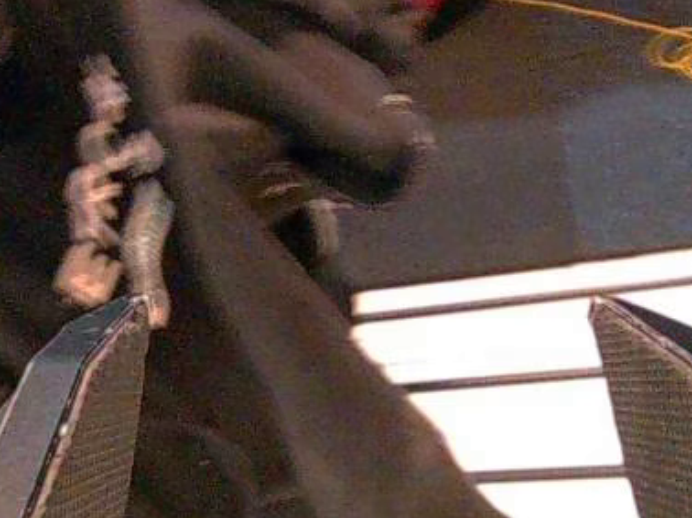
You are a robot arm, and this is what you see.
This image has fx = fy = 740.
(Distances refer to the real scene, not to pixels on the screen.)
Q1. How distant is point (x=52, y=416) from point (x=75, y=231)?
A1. 11.4 in

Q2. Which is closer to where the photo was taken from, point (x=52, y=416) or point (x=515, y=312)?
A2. point (x=52, y=416)

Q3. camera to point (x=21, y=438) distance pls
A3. 3.0 in

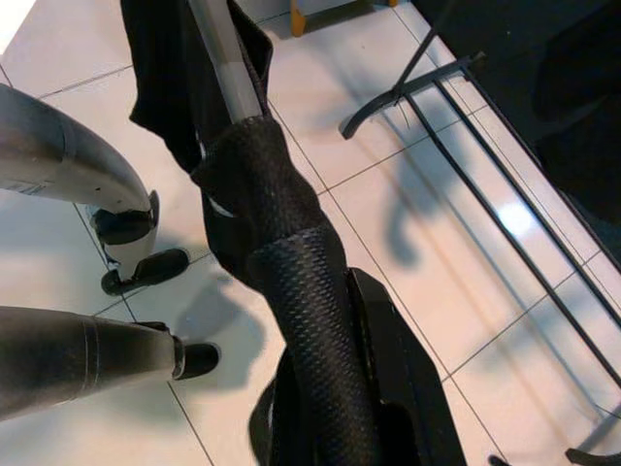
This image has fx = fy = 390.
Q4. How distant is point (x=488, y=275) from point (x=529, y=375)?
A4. 9.3 in

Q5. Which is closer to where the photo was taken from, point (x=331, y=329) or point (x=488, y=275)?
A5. point (x=331, y=329)

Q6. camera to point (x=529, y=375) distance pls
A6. 34.5 in

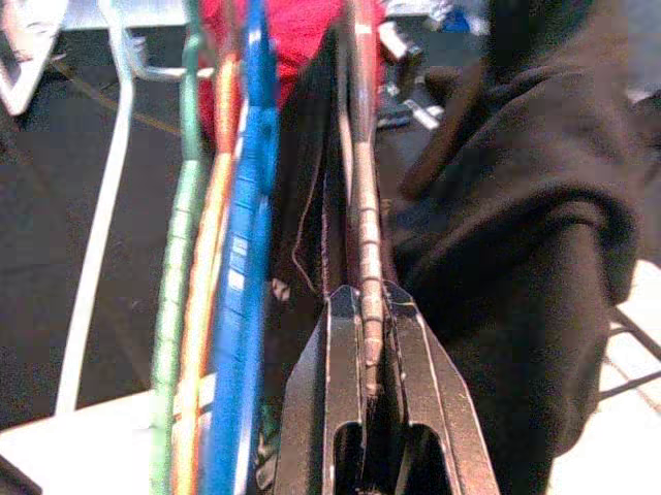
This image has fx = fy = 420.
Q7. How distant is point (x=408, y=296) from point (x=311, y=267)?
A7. 1.7 in

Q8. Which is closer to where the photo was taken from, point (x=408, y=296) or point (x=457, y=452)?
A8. point (x=457, y=452)

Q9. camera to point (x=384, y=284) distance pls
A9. 3.6 in

